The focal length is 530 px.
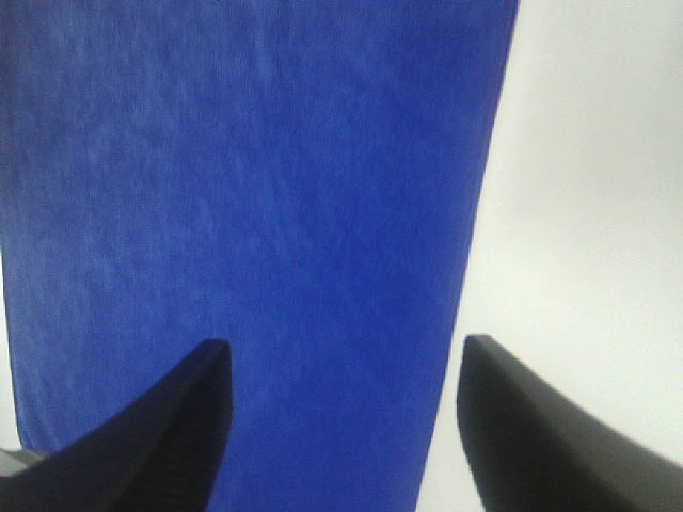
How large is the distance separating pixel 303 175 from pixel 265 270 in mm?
64

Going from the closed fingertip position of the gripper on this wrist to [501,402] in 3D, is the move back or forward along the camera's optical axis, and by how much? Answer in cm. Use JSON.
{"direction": "back", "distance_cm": 2.5}

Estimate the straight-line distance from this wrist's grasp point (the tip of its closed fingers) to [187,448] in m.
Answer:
0.04

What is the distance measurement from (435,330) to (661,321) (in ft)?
0.34

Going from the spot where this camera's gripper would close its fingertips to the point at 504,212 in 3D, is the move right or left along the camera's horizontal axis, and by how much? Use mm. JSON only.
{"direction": "right", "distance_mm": 78}

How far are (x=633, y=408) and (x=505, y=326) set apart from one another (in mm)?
69

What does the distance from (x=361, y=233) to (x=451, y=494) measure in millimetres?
162

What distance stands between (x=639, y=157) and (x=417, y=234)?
4.09 inches

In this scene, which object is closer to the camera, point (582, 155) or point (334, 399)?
point (582, 155)

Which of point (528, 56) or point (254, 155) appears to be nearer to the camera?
point (528, 56)

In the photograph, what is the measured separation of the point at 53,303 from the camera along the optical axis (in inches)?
15.31

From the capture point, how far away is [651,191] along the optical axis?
0.761ft

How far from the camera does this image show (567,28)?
0.745ft

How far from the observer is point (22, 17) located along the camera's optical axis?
12.98 inches

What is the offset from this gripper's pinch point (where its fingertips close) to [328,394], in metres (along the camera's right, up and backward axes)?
(-0.008, -0.063, -0.202)

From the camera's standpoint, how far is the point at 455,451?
302 mm

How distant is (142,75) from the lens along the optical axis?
1.015ft

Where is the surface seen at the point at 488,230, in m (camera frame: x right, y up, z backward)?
(0.072, 0.003, -0.262)

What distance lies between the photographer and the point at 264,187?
30.1 centimetres

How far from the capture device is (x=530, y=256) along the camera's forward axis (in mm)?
258

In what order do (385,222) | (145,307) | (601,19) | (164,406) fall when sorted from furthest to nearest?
(145,307) > (385,222) > (601,19) > (164,406)

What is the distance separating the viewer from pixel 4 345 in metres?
0.42

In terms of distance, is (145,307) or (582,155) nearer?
(582,155)

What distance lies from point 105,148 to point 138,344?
0.13 m

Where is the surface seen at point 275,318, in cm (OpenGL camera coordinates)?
(-4.0, -4.9, -32.2)

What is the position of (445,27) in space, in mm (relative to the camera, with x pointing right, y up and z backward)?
(47, 95, -244)

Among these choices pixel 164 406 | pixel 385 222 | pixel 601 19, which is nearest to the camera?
pixel 164 406
